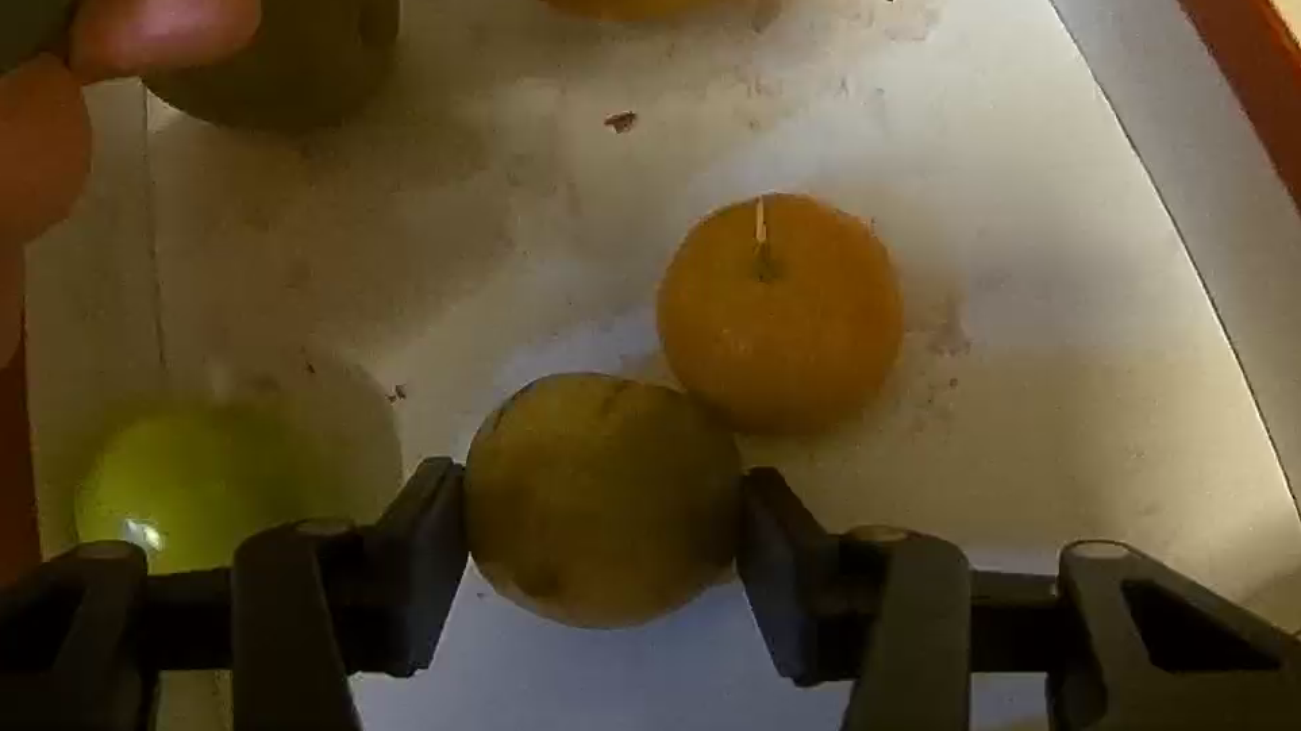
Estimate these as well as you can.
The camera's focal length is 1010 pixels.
### With image rows numbered from the top starting at zero, is the row number of the small orange at [776, 312] larger than that of the brownish-green round fruit at [601, 496]?
(A) no (B) yes
A

### Dragging the green fruit at [184, 488] to the right in the image: toward the centre or away from the centre?
(A) away from the centre (B) toward the centre
B

### A curtain drawn across the picture starting from the left side would cover which first, the brownish-green round fruit at [601, 496] or the green fruit at [184, 488]?
(A) the green fruit (B) the brownish-green round fruit
A

